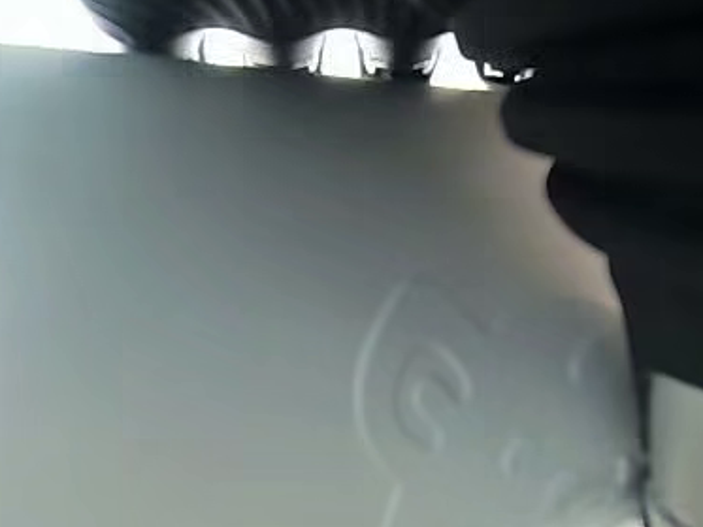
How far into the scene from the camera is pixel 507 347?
0.08 m

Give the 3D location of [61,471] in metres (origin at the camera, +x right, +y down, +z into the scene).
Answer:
(-0.032, 0.023, 0.065)

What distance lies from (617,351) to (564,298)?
0.038 ft

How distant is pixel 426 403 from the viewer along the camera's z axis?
0.248ft

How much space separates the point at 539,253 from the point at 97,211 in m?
0.06

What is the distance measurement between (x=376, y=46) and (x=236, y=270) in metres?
0.04

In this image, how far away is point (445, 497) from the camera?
7.7 cm

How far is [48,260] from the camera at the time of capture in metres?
0.07

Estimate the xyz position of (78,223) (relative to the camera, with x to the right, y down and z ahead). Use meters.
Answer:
(-0.032, -0.004, 0.070)

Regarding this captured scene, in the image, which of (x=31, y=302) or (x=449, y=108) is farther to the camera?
(x=449, y=108)

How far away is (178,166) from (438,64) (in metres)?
0.05

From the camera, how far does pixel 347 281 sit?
75 mm

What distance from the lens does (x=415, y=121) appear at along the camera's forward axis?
8.7 centimetres

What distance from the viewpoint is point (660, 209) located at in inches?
2.35

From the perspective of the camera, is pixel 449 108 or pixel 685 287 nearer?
pixel 685 287

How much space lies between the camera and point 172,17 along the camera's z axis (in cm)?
8.6

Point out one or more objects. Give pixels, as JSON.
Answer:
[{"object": "white cup", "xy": [251, 383]}]
